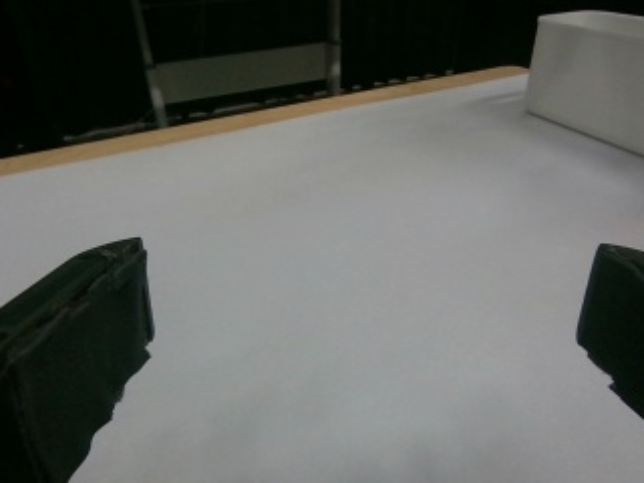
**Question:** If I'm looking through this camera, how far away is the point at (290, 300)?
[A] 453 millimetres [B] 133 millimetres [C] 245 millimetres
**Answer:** [C] 245 millimetres

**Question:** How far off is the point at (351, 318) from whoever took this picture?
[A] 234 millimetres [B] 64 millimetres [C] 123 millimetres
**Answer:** [A] 234 millimetres

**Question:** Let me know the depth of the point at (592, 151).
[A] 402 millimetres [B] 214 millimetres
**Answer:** [A] 402 millimetres

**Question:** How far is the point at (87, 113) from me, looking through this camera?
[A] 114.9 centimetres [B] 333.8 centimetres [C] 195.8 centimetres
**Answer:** [C] 195.8 centimetres

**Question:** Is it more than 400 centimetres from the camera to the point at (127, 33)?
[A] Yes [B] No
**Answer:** [B] No

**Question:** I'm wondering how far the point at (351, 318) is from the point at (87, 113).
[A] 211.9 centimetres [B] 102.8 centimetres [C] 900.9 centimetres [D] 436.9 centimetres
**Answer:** [A] 211.9 centimetres

